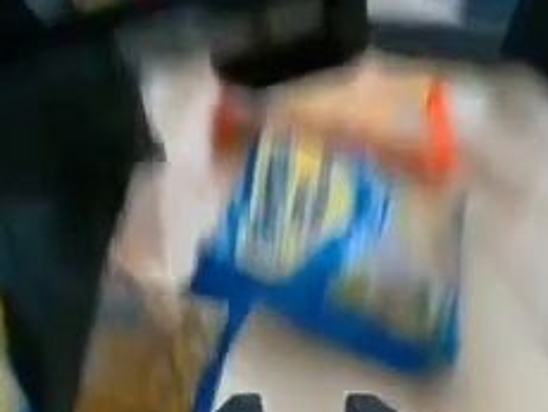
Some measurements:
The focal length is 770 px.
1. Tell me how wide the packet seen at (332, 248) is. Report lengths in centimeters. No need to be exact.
Maybe 11 centimeters.
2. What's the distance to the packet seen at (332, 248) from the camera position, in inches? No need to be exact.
It's about 13 inches away.
